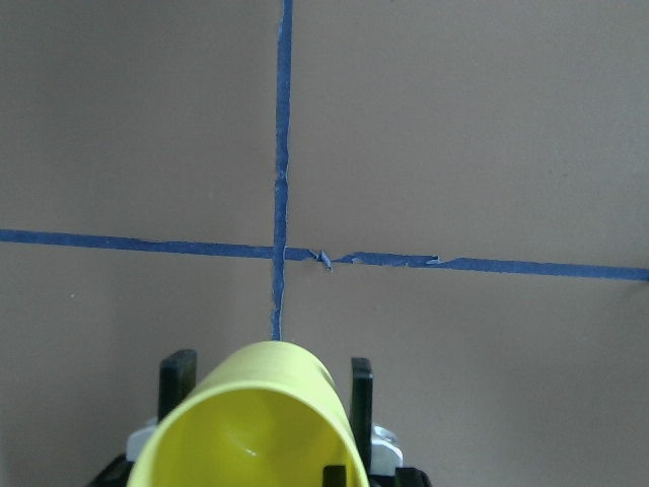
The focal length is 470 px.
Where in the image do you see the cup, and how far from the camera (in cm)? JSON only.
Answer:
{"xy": [267, 401], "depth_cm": 19.1}

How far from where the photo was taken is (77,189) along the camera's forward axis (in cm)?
36.0

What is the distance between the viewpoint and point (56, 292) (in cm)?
37.8

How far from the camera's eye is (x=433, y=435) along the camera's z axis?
1.316 ft

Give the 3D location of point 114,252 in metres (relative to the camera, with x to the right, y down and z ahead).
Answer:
(-0.167, 0.008, 0.370)

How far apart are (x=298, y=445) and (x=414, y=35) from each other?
0.917 ft

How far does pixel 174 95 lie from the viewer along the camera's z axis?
344 millimetres

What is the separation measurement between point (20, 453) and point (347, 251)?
33.8cm

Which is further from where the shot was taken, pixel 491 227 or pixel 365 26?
pixel 491 227

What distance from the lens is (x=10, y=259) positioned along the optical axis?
0.372 m

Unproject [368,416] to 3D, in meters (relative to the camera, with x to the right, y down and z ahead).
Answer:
(0.016, 0.064, 0.171)

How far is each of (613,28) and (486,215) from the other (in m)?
0.156

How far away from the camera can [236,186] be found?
1.174ft

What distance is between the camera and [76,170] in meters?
0.357

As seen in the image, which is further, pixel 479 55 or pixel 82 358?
pixel 82 358

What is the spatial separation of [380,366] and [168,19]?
310 mm

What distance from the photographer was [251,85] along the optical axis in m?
0.342

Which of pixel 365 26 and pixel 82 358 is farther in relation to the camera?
pixel 82 358
